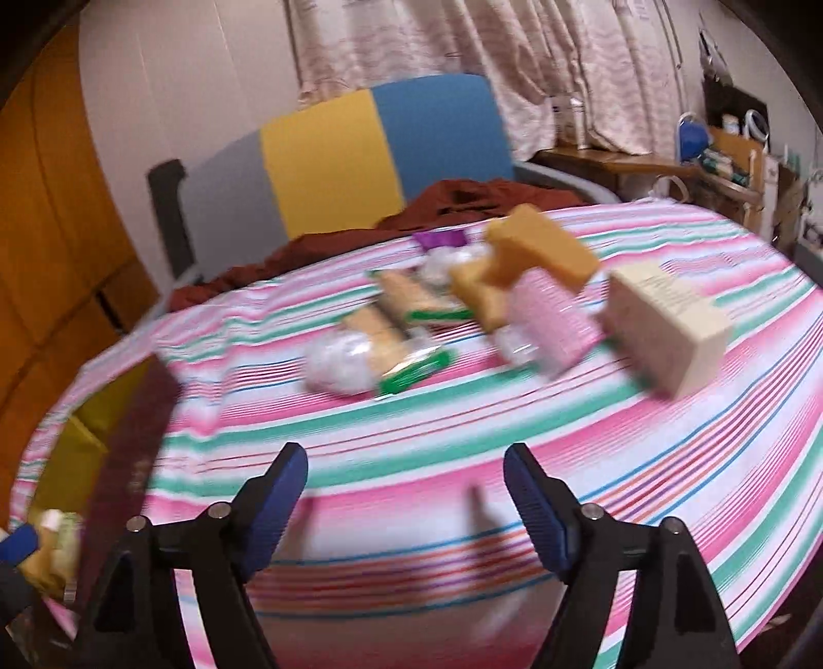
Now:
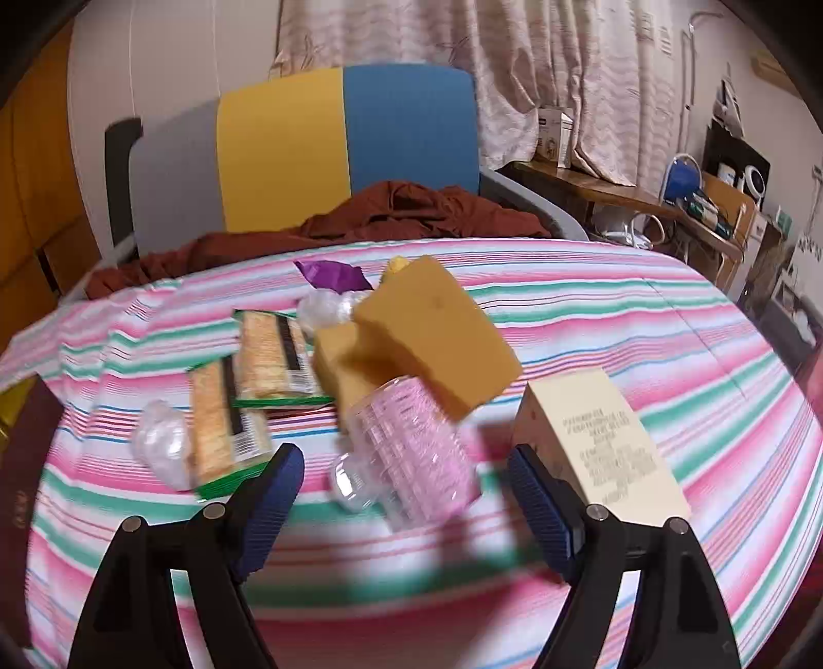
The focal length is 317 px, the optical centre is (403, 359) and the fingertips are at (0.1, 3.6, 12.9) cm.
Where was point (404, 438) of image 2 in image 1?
[545, 303]
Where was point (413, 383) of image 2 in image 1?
[540, 271]
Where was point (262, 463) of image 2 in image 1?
[437, 354]
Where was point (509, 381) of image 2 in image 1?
[597, 270]
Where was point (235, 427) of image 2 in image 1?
[407, 335]
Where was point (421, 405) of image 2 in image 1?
[549, 282]
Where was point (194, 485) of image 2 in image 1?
[374, 384]
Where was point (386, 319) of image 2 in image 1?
[516, 234]
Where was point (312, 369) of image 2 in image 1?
[453, 296]
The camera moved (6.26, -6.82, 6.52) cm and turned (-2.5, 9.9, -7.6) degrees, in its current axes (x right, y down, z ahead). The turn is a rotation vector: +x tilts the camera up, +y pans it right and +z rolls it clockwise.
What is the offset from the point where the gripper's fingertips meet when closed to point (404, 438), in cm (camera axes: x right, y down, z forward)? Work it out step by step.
In image 1: (545, 303)
Lens distortion: small
Corrected for the turn = (545, 303) rotated by (2.5, -9.9, 7.6) degrees = (491, 307)
Parallax in y = 307 − 438 = -131 px
Pixels from centre = 307 − 359 = -52 px
Depth = (focal length × move down − pixels from centre × move ahead) / parallax = (317 × (-6.82) − (-52) × 6.52) / (-131) = (-2161.94 − (-339.04)) / (-131) = -1822.9 / (-131) = 13.9 cm
Right of the camera = (x − centre x) × depth / focal length = (404 − 403) × 13.9 / 317 = 0.0 cm
Down from the camera = (y − centre y) × depth / focal length = (438 − 359) × 13.9 / 317 = 3.5 cm
From the fingertips = (right, down, depth) − fingertips = (0.0, 3.5, 13.9) − (0.1, 3.6, 12.9) = (-0.1, -0.1, 1.0) cm
Is that point where the fingertips would close? maybe
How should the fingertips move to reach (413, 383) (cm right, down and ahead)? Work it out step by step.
In image 1: (540, 271)
Lens distortion: small
Corrected for the turn = (540, 271) rotated by (2.5, -9.9, 7.6) degrees = (491, 276)
Parallax in y = 276 − 383 = -107 px
Pixels from centre = 276 − 359 = -83 px
Depth = (focal length × move down − pixels from centre × move ahead) / parallax = (317 × (-6.82) − (-83) × 6.52) / (-107) = (-2161.94 − (-541.16)) / (-107) = -1620.78 / (-107) = 15.1 cm
Right of the camera = (x − centre x) × depth / focal length = (413 − 403) × 15.1 / 317 = 0.5 cm
Down from the camera = (y − centre y) × depth / focal length = (383 − 359) × 15.1 / 317 = 1.1 cm
From the fingertips = (right, down, depth) − fingertips = (0.5, 1.1, 15.1) − (0.1, 3.6, 12.9) = (0.4, -2.5, 2.2) cm
Is that point where the fingertips would close? no
